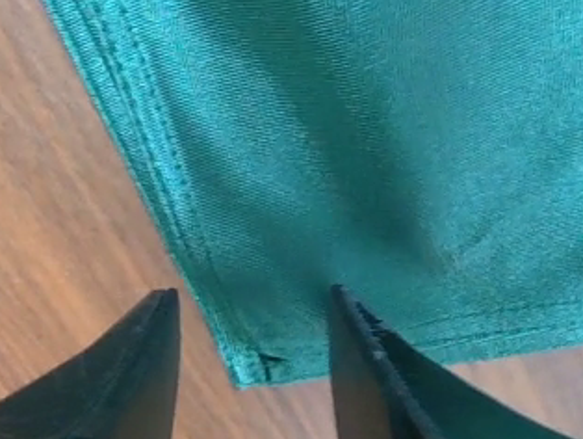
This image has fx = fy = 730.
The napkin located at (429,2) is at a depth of 120 mm.
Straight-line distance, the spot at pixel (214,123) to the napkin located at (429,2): 45 mm.
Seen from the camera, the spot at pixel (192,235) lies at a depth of 157 mm.
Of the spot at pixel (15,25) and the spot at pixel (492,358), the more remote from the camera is the spot at pixel (492,358).
